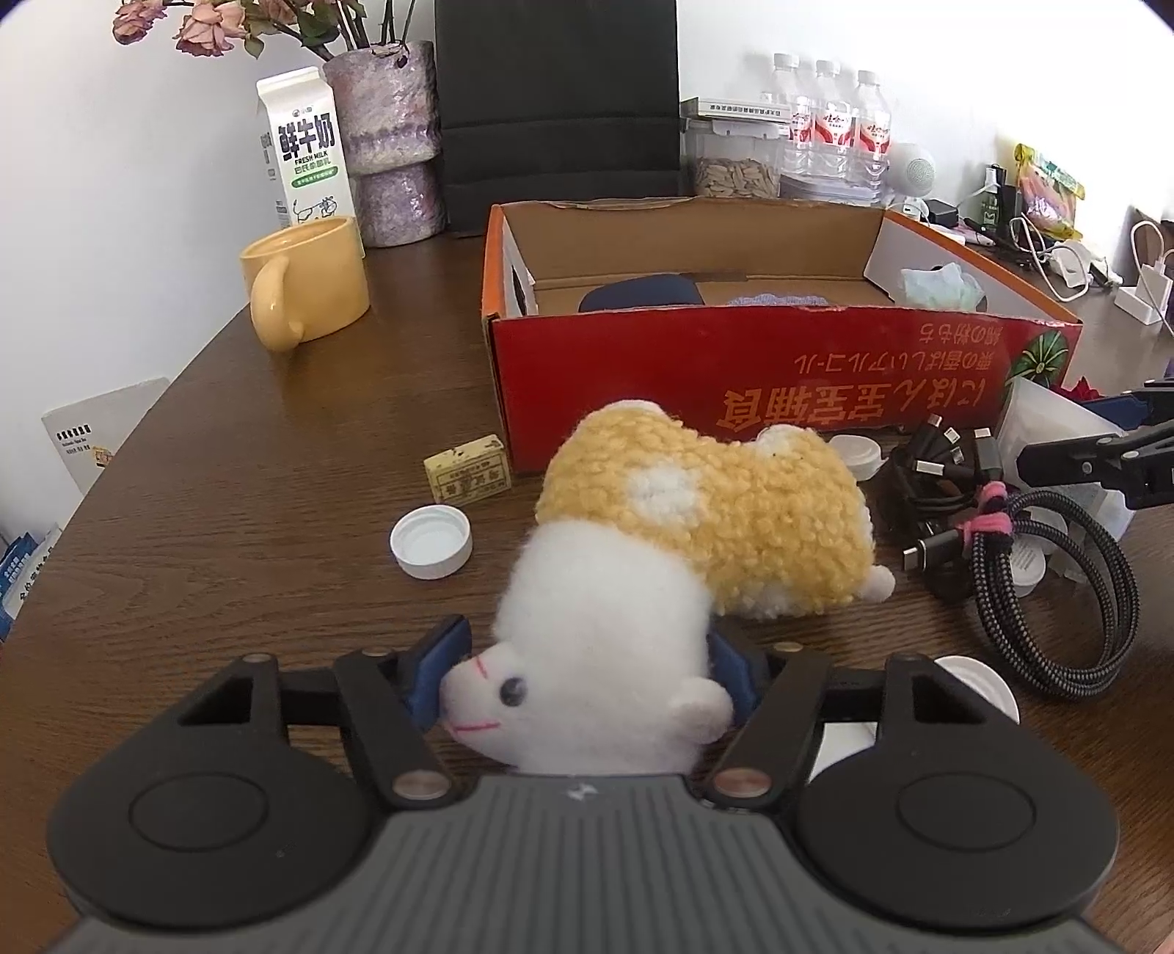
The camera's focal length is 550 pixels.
If the robot grabbed the white cap @ column 430, row 538 when it meant to grab the plush toy, did it err to the left or right?

left

Which would need a smaller patch of clear table to be put down, the yellow mug or the small yellow block @ column 470, row 472?

the small yellow block

Would you be wrong to say the yellow mug is in neither the centre nor the left of the picture?

yes

If I want to set a napkin beside the white cap @ column 430, row 538 on the side away from the plush toy, which side of the white cap @ column 430, row 538 is that in the image, left or right?

left

With equal real widths, which would appear wider in the image: the white cap @ column 430, row 538 or the yellow mug?

the white cap

If the arm's fingers were set just wide enough for the small yellow block @ column 470, row 472, would they be too wide for the yellow mug?

no

